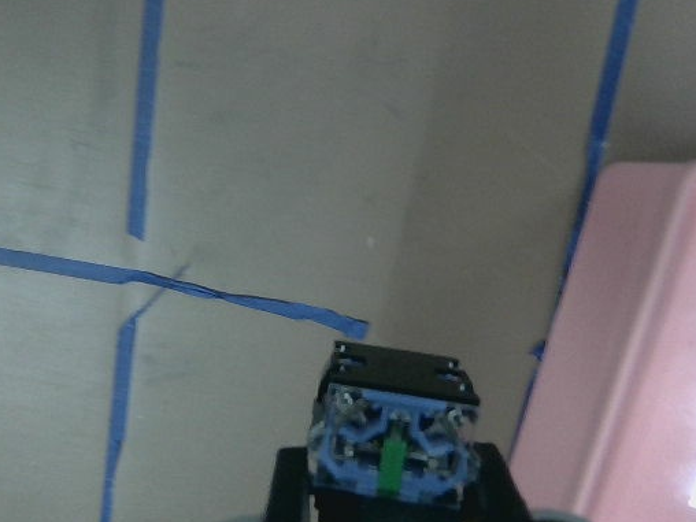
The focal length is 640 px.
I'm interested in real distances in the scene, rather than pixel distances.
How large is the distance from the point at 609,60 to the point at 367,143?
13.1cm

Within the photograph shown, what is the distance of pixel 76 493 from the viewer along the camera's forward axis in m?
0.384

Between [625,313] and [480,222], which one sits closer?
[625,313]

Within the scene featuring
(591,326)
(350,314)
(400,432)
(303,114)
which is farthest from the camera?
(350,314)

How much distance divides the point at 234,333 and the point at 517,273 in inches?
6.38

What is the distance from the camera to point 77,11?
0.324 m

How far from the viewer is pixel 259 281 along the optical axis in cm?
35.5

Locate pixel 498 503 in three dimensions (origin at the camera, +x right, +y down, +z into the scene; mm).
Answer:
(30, 49, 128)

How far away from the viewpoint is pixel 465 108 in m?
0.335

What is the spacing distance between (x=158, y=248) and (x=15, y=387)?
4.78 inches

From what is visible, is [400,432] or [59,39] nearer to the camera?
[400,432]

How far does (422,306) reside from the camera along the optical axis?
358 millimetres

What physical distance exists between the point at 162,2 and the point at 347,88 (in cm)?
10.4

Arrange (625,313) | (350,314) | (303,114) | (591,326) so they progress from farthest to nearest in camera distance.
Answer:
(350,314) > (303,114) > (591,326) > (625,313)

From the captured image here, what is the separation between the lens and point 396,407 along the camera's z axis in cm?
13.7

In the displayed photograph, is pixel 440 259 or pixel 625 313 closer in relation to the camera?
pixel 625 313

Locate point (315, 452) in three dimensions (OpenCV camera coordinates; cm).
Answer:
(-0.7, 4.2, 13.9)

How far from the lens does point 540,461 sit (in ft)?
1.092

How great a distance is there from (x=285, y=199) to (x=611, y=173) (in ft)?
0.562

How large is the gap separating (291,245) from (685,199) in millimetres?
193

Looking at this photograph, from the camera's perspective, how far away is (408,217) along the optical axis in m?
0.348

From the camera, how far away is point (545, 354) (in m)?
0.362

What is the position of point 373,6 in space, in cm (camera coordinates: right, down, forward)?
(1.3, -13.0, 32.3)
